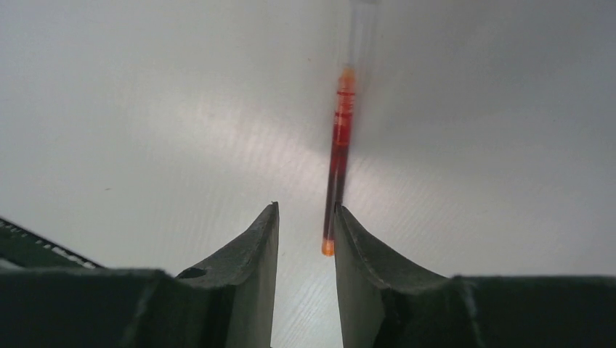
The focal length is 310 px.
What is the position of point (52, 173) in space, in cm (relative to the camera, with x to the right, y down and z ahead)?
(-19.2, 0.0, 23.0)

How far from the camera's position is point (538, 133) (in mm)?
154

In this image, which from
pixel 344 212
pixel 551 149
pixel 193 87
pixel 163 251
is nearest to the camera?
pixel 344 212

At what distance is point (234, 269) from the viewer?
0.074 metres

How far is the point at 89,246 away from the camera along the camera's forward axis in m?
0.257

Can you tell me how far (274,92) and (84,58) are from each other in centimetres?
11.9

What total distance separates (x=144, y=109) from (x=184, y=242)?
0.101 metres

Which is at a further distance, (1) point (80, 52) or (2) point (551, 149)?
(1) point (80, 52)

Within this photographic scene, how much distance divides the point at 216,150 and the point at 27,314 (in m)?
0.168

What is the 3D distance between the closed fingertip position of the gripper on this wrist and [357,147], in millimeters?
50

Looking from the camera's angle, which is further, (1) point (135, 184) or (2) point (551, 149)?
(1) point (135, 184)

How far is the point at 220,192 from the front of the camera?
0.207 metres

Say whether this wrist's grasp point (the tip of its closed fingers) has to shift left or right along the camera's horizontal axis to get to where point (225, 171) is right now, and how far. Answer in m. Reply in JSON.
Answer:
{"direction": "left", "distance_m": 0.053}

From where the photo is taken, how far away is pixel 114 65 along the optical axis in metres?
0.184

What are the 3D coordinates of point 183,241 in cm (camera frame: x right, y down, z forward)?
(-9.5, 5.0, 23.3)

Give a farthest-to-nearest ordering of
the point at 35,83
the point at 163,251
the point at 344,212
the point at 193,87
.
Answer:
the point at 163,251, the point at 35,83, the point at 193,87, the point at 344,212

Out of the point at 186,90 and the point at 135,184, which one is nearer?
the point at 186,90

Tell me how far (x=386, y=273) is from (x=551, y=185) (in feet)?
0.471

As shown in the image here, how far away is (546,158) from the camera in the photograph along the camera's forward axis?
0.158 m

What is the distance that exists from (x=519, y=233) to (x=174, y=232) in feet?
0.743

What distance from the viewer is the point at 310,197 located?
0.641 feet

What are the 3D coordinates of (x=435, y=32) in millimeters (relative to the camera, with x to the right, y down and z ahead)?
(58, -66, 145)

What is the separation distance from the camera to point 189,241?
0.232 meters

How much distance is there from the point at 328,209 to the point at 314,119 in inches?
2.20

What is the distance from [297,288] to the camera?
0.756 feet

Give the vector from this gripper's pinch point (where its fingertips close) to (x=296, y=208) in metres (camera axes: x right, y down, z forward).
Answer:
(-0.007, 0.005, 0.051)

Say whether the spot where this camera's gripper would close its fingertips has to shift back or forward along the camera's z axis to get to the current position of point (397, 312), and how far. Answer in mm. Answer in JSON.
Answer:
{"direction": "back", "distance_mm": 101}
